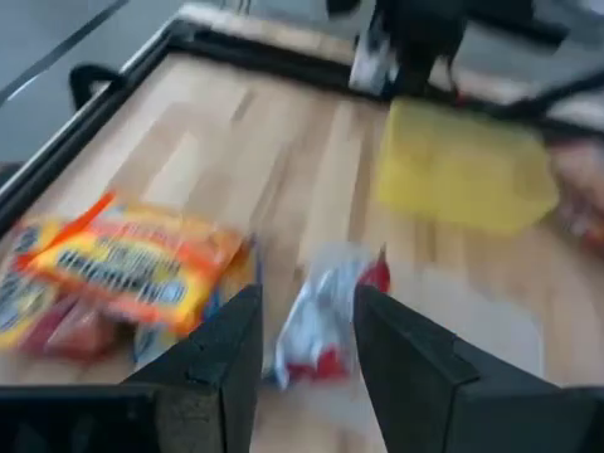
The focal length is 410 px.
To come in line with the gripper, the blue-yellow Maruchan packet at pixel column 156, row 339 has to travel across the image to the right.
the location of the blue-yellow Maruchan packet at pixel column 156, row 339 relative to the orange maruchan noodle packet at pixel column 141, row 258, in camera left/right, up/down, forward/back: 1 cm right, 6 cm down and 1 cm forward
